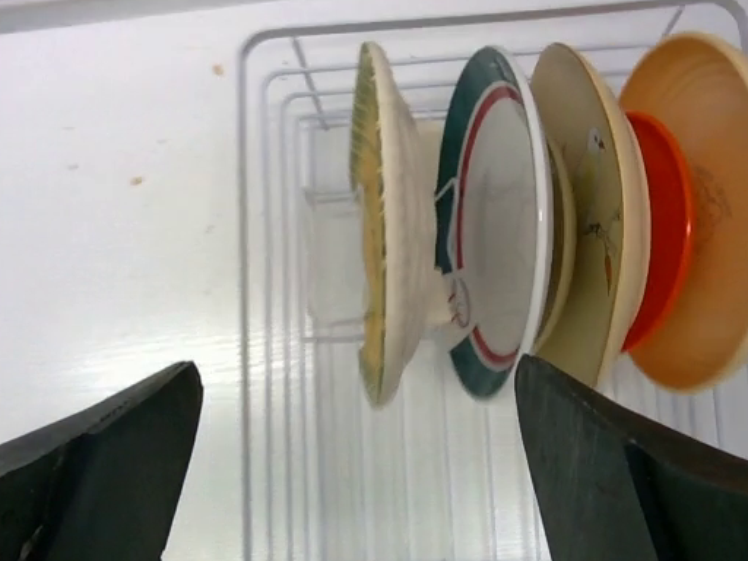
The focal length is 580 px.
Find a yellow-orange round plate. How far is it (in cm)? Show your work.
Location: (726, 189)
Edge pixels: (709, 35), (717, 381)
Span in the image = √((717 − 709)² + (381 − 35)²) = 346 px
Real span ≈ 16.7 cm
Depth = focal length × real span / span in the image = 580 × 16.7 / 346 = 28.0 cm
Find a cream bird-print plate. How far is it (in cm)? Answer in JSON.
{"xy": [595, 218], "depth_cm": 30.6}
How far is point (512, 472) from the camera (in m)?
0.423
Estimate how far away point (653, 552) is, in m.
0.075
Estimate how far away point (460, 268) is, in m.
0.409
